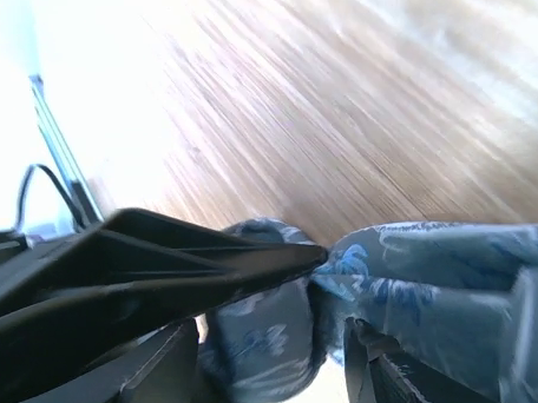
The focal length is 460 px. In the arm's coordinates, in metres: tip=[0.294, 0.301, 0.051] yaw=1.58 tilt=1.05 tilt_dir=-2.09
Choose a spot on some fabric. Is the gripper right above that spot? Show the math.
Fabric: at (532, 314)
Where the gripper would land: (268, 325)
Error right in the image: about 0.069 m
Error up in the image: about 0.031 m
Image right, in the arm's axes = (cos(yaw), sin(yaw)) = (cos(1.58), sin(1.58)) = (-0.009, 1.000)
Image up, in the arm's axes = (-sin(yaw), cos(yaw)) = (-1.000, -0.009)
Move = error right * image right + error up * image up = 0.069 * (-0.009, 1.000) + 0.031 * (-1.000, -0.009) = (-0.032, 0.069) m
Target = tip + move = (0.294, 0.301) + (-0.032, 0.069) = (0.262, 0.370) m
Length of the move = sqrt((-0.032)^2 + 0.069^2) = 0.076 m
Lined up (within 0.02 m)? 0.076 >= 0.02, so no
